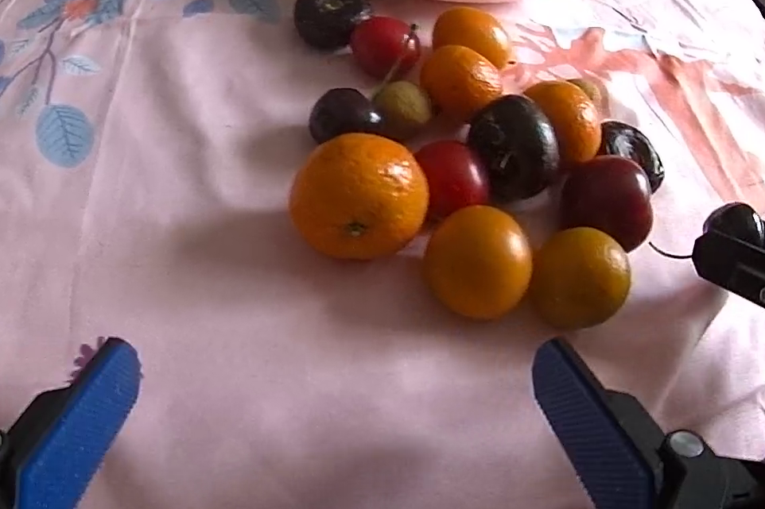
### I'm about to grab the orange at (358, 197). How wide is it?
About 44mm

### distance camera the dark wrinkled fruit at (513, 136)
About 170mm

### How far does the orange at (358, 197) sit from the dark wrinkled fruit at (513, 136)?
About 66mm

